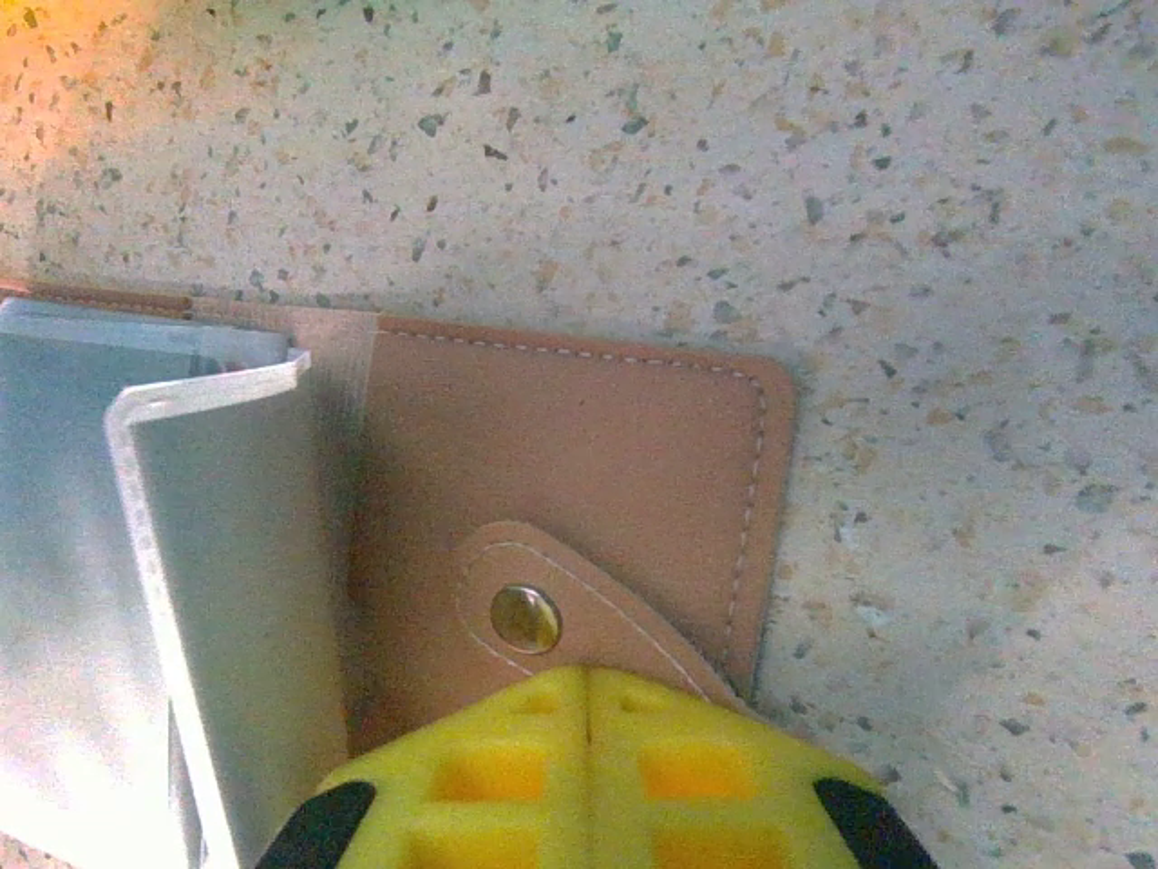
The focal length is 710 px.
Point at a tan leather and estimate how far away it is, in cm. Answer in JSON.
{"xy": [637, 451], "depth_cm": 9.3}
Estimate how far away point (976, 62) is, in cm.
7.8
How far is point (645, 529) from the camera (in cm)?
9.3
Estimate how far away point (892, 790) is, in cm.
8.5
